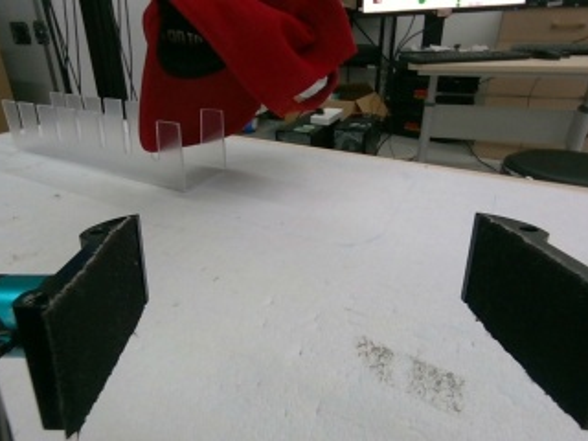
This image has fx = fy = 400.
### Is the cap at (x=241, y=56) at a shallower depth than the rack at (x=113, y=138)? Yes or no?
Yes

